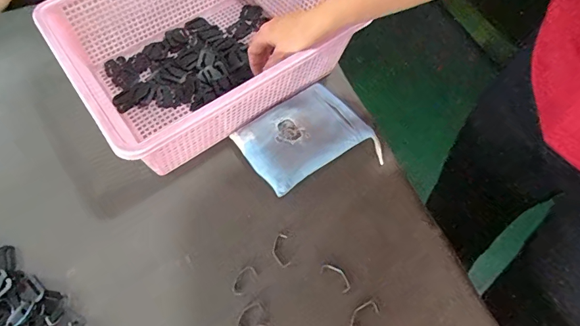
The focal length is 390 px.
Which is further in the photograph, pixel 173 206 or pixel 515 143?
pixel 515 143

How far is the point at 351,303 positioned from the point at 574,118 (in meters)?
0.285

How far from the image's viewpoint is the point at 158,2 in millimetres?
621

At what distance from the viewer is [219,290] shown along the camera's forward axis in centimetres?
46.4

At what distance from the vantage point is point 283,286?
47.1cm

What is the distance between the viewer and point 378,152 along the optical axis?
0.556 metres

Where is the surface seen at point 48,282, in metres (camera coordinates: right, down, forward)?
(-0.287, 0.142, 0.447)

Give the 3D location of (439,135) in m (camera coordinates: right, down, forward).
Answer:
(0.224, -0.045, 0.629)

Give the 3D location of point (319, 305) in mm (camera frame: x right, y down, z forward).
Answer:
(31, 159, 465)

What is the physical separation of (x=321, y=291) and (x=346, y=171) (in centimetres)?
15.6

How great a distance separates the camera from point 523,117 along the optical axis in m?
0.582

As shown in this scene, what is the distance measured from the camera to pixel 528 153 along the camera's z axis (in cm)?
58.0

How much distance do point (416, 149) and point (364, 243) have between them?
8.43 inches

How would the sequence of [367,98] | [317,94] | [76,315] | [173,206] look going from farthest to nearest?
1. [367,98]
2. [317,94]
3. [173,206]
4. [76,315]

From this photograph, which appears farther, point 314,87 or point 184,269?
point 314,87

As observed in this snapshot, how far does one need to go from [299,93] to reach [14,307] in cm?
45.6

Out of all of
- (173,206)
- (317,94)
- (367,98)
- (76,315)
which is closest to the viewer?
(76,315)

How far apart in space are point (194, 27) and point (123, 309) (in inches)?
18.23

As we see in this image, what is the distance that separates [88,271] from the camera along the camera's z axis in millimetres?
467

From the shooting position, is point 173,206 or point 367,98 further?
point 367,98

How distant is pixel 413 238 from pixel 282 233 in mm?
157

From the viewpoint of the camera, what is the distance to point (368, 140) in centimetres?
56.0

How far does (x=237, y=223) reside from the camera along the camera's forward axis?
0.505 metres
